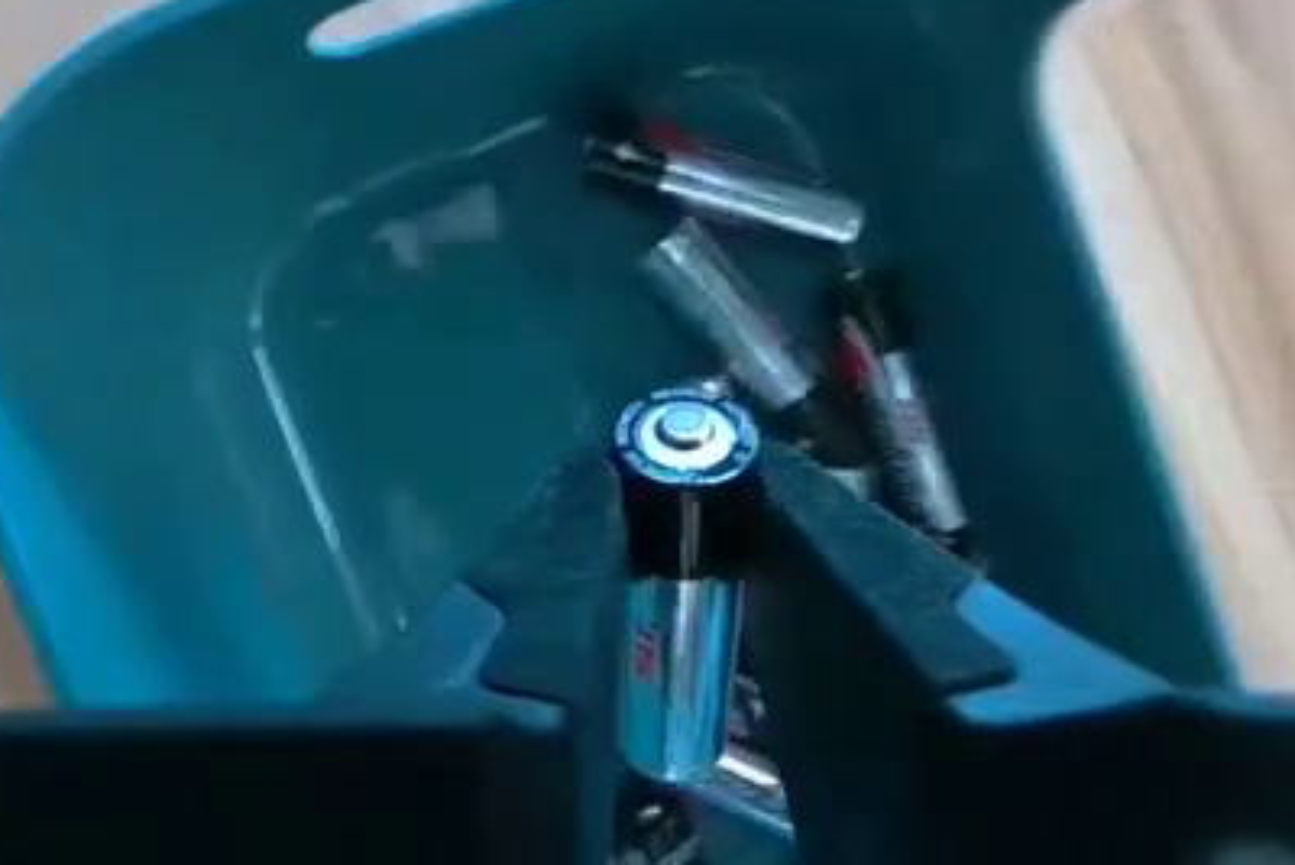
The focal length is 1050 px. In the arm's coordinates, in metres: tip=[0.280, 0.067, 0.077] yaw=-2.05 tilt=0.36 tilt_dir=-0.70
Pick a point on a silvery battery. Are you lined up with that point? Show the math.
Silvery battery: at (675, 649)
Going straight down, the gripper lands at: (693, 485)
Error right in the image ≈ -0.002 m
Error up in the image ≈ -0.015 m
Image right, in the arm's axes = (cos(yaw), sin(yaw)) = (cos(-2.05), sin(-2.05)) = (-0.461, -0.887)
Image up, in the arm's axes = (-sin(yaw), cos(yaw)) = (0.887, -0.461)
Move = error right × image right + error up × image up = -0.002 × (-0.461, -0.887) + (-0.015) × (0.887, -0.461) = (-0.012, 0.009) m
New position = tip + move = (0.280, 0.067) + (-0.012, 0.009) = (0.268, 0.076) m
Length of the move = √((-0.012)² + 0.009²) = 0.015 m
Lined up (within 0.02 m)? 0.015 < 0.02, so yes
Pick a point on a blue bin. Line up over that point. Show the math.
Blue bin: at (153, 273)
Going straight down, the gripper lands at: (693, 485)
Error right in the image ≈ -0.071 m
Error up in the image ≈ 0.023 m
Image right, in the arm's axes = (cos(yaw), sin(yaw)) = (cos(-2.05), sin(-2.05)) = (-0.461, -0.887)
Image up, in the arm's axes = (-sin(yaw), cos(yaw)) = (0.887, -0.461)
Move = error right × image right + error up × image up = -0.071 × (-0.461, -0.887) + 0.023 × (0.887, -0.461) = (0.053, 0.052) m
New position = tip + move = (0.280, 0.067) + (0.053, 0.052) = (0.333, 0.119) m
Length of the move = √(0.053² + 0.052²) = 0.074 m
Lined up already (within 0.02 m)? 0.074 ≥ 0.02, so no
